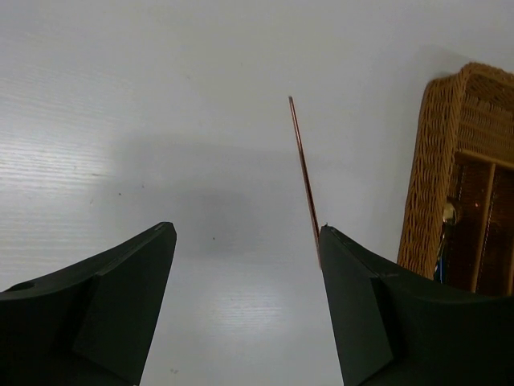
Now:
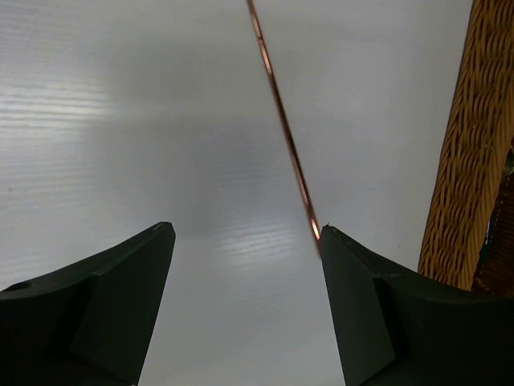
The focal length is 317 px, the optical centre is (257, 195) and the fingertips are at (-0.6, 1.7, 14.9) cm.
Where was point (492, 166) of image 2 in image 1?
[436, 212]
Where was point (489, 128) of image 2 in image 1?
[433, 189]
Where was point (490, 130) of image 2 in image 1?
[433, 190]
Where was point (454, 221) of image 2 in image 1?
[416, 254]
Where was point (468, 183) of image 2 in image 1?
[423, 226]
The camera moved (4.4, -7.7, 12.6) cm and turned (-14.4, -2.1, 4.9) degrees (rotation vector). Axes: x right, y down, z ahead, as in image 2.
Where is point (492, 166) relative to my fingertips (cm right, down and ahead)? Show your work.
Match in image 1: (436, 212)
Lens distortion: small
Corrected for the turn = (436, 212) rotated by (14.4, 2.1, -4.9) degrees = (454, 114)
Parallax in y = 114 - 166 = -52 px
Pixels from centre = 114 - 195 = -81 px
Depth = (focal length * move down - pixels from centre * move ahead) / parallax = (317 * (-7.7) - (-81) * 12.6) / (-52) = (-2440.9 - (-1020.6)) / (-52) = -1420.3 / (-52) = 27.3 cm
Right of the camera: about 20.6 cm
Down from the camera: about -2.6 cm
Offset = (right, down, depth) - fingertips = (20.6, -2.6, 27.3) - (-0.6, 1.7, 14.9) = (21.2, -4.3, 12.4) cm
If I closed now, would that point be between the fingertips? no
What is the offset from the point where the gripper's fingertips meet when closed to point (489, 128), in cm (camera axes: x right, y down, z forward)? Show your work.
Match in image 1: (433, 189)
Lens distortion: small
Corrected for the turn = (433, 189) rotated by (14.4, 2.1, -4.9) degrees = (452, 89)
Parallax in y = 89 - 128 = -39 px
Pixels from centre = 89 - 195 = -106 px
Depth = (focal length * move down - pixels from centre * move ahead) / parallax = (317 * (-7.7) - (-106) * 12.6) / (-39) = (-2440.9 - (-1335.6)) / (-39) = -1105.3 / (-39) = 28.3 cm
Right of the camera: about 21.1 cm
Down from the camera: about -6.1 cm
Offset = (right, down, depth) - fingertips = (21.1, -6.1, 28.3) - (-0.6, 1.7, 14.9) = (21.7, -7.8, 13.4) cm
If I closed now, would that point be between the fingertips? no
